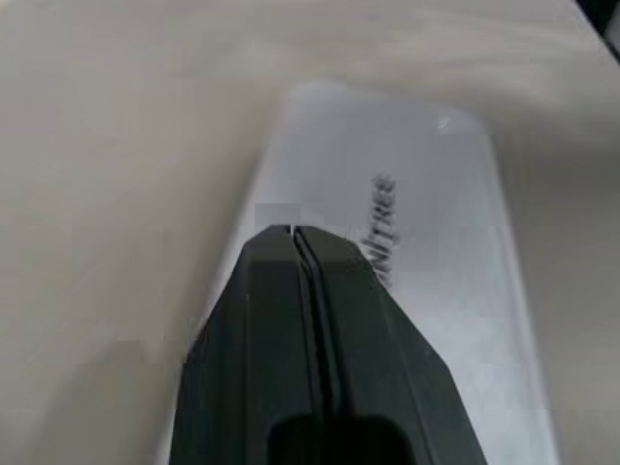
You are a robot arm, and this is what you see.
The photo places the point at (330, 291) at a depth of 71mm.
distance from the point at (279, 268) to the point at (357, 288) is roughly 10mm
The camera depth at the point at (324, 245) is 82mm.
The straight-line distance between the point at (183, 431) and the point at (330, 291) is 24mm.
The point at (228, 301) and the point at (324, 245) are 17mm apart.
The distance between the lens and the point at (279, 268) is 75mm.
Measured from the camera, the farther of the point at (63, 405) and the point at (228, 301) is the point at (63, 405).
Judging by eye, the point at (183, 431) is 61mm from the camera.
